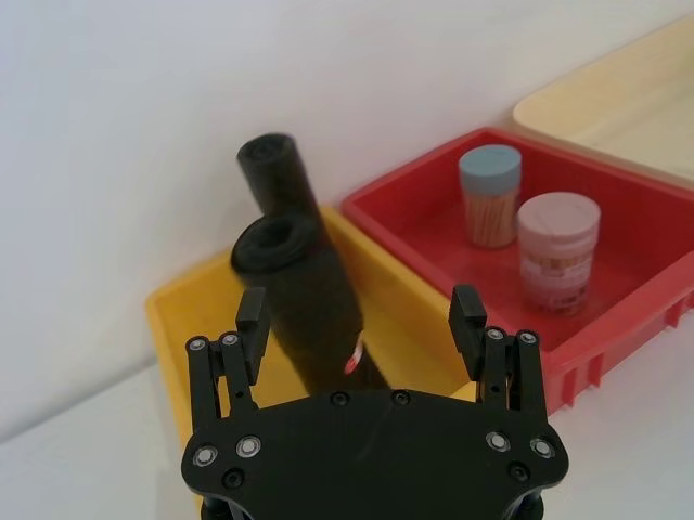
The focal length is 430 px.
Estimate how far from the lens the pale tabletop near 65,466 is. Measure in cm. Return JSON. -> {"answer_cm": 33.5}
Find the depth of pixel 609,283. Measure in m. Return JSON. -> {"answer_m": 0.340}
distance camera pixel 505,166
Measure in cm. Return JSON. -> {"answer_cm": 35.5}
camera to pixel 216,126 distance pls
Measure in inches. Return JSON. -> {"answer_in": 13.6}
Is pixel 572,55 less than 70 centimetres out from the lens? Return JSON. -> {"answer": true}
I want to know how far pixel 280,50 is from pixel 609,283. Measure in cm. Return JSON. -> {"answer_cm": 32.2}
